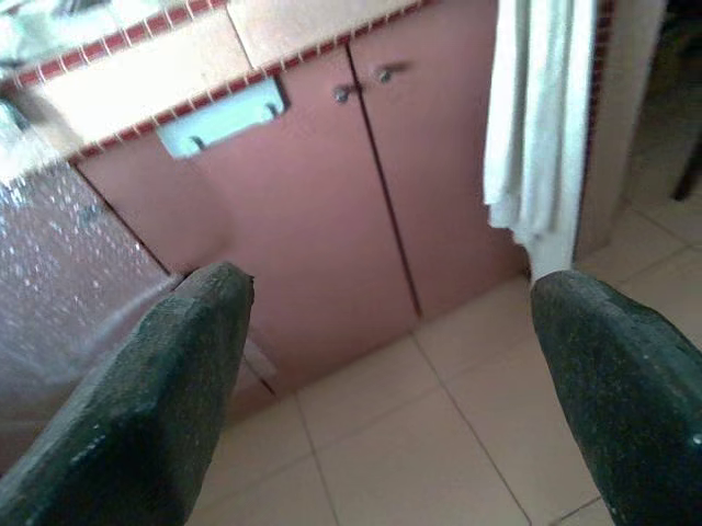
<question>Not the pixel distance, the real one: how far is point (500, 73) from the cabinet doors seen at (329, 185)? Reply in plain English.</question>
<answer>They're about 10.5in apart.</answer>
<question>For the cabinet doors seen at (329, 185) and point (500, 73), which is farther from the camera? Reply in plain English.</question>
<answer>The more distant is the cabinet doors seen at (329, 185).</answer>
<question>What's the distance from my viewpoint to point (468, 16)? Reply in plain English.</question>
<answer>Estimated at 21.2in.</answer>
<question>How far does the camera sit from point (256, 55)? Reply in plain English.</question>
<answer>Maybe 17.2in.</answer>
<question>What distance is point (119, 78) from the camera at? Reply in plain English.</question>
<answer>The depth is 15.8in.</answer>
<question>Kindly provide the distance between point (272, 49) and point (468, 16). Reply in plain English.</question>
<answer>Looks like 10.3in.</answer>
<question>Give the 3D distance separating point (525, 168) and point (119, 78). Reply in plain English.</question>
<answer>The distance is about 19.4in.</answer>
